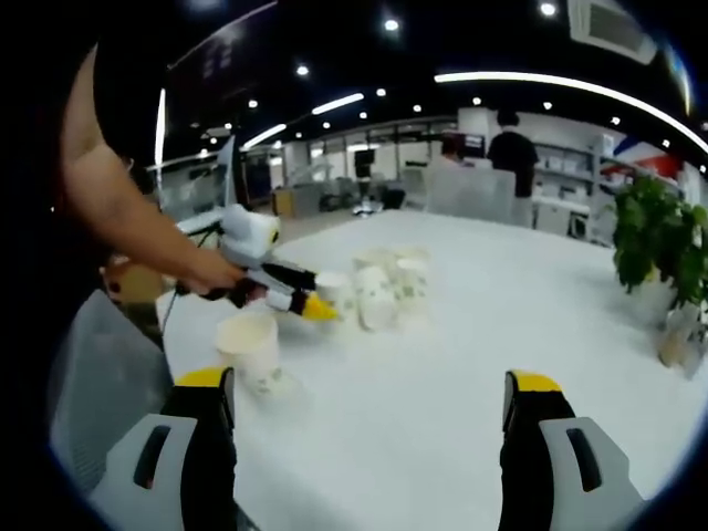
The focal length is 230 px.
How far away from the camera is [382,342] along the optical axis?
0.322m

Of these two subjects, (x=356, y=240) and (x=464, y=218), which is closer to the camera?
(x=356, y=240)

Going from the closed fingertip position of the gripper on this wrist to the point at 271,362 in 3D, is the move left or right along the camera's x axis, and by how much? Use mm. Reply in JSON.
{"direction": "left", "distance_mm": 110}

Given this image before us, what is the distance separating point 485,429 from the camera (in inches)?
6.82

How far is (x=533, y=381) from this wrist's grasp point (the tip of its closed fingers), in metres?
0.083

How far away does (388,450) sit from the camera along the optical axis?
0.170m

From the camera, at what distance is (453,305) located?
392 millimetres

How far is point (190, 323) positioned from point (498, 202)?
1224mm

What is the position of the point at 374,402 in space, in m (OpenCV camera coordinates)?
(0.009, 0.146, 0.228)

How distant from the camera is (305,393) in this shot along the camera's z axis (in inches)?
9.48

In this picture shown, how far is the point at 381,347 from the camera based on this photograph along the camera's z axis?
1.022 feet

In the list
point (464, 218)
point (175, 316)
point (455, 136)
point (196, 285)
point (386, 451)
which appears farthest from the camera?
point (455, 136)

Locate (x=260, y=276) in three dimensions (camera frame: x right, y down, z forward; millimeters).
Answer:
(-136, 9, 281)

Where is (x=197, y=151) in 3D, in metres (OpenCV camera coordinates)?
(-4.277, -2.993, 4.243)

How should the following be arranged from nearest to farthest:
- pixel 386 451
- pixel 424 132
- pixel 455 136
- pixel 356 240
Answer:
1. pixel 386 451
2. pixel 356 240
3. pixel 455 136
4. pixel 424 132

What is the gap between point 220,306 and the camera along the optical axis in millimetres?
425

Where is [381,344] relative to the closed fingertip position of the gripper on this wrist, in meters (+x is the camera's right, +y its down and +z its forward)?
(0.010, 0.052, 0.191)

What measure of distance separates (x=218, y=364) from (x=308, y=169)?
5798 millimetres

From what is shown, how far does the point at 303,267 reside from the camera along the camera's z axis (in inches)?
23.44

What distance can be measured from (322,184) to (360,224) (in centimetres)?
485.1

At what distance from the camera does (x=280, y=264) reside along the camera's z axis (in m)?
0.346

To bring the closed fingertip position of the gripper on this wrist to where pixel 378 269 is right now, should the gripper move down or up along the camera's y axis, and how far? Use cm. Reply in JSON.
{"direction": "up", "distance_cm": 5.4}

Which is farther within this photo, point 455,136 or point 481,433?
point 455,136

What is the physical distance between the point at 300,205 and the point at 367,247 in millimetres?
4820

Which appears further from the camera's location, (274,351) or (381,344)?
(381,344)

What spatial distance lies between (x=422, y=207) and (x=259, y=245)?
2.260 meters

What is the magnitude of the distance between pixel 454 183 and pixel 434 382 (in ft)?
3.518
